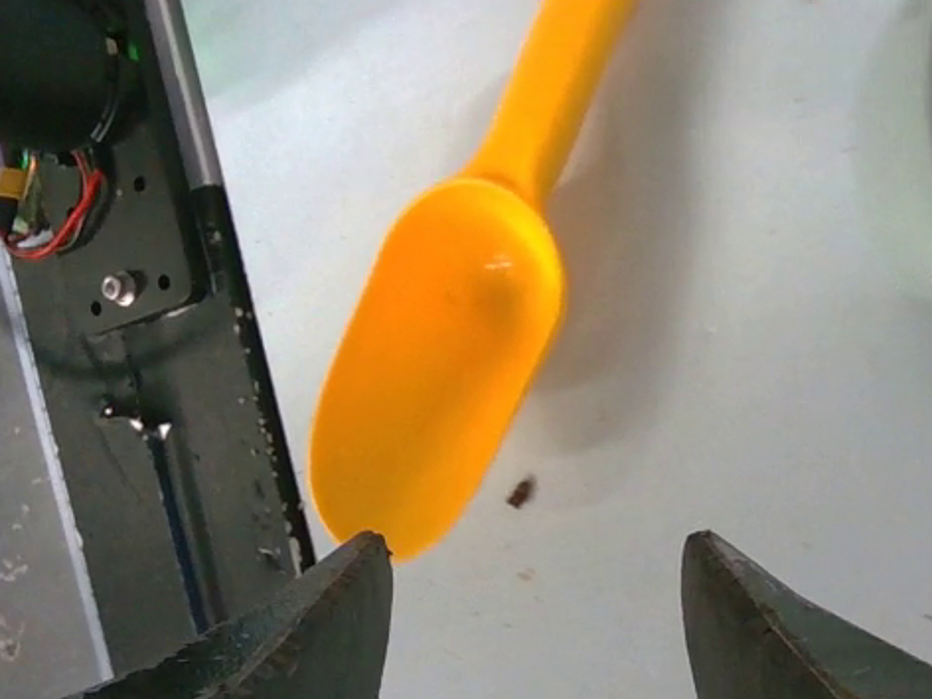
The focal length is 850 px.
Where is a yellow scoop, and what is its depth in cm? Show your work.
Pixel: (463, 301)
Edges: (402, 215), (564, 284)
Size in the image = √((564 − 402)² + (284 − 215)²) = 176 px
Real size ≈ 5.3 cm
Depth = focal length × real size ÷ size in the image = 850 × 5.3 ÷ 176 = 25.6 cm
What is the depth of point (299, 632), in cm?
9.6
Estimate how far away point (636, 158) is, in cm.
26.7
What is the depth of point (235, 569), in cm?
35.4
